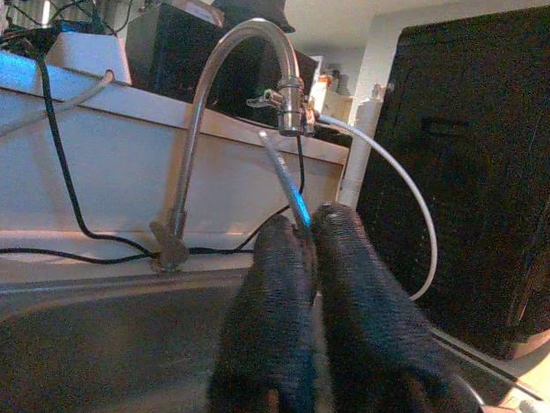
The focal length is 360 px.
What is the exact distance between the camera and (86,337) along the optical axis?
1.277 feet

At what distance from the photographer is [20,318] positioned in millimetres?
336

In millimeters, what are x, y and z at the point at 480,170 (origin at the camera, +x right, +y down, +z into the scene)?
(264, -47, 452)

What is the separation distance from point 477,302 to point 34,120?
565mm

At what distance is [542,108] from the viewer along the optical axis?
401mm

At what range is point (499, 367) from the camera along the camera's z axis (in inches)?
17.18

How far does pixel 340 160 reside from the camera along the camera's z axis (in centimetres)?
74.1

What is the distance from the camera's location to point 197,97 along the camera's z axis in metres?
0.442

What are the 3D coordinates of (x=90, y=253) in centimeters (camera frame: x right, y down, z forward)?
(-23.5, 6.1, 45.3)

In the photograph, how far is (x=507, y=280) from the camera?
0.439m

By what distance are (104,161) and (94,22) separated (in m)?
0.156

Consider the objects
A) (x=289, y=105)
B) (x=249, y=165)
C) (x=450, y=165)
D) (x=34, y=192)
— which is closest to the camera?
(x=289, y=105)

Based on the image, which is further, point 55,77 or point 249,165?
point 249,165

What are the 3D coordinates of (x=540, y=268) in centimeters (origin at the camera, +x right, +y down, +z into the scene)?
(32.6, 7.6, 42.8)

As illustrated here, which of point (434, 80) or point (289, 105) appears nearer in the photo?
point (289, 105)

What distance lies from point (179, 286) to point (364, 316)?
0.435 m

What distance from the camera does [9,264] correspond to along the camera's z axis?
403 mm

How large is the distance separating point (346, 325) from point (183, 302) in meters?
0.437

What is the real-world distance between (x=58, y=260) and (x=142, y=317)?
4.89 inches

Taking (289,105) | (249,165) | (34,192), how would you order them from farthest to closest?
(249,165), (34,192), (289,105)

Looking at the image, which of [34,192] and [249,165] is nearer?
[34,192]

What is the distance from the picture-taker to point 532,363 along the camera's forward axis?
1.503 ft

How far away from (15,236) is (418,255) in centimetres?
52.5
